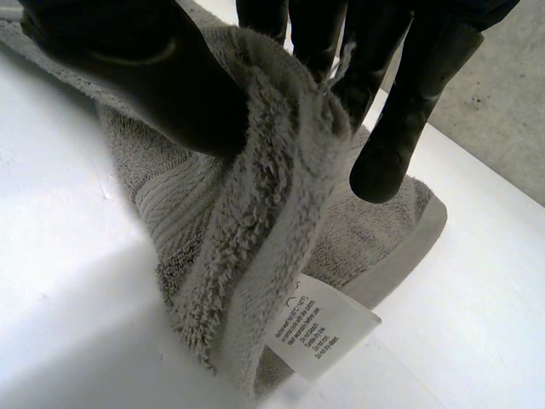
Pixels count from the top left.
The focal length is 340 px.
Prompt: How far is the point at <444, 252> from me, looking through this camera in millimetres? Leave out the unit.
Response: 292

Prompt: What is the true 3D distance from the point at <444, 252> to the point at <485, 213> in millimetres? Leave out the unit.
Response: 166

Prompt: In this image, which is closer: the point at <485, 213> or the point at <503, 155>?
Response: point at <485, 213>

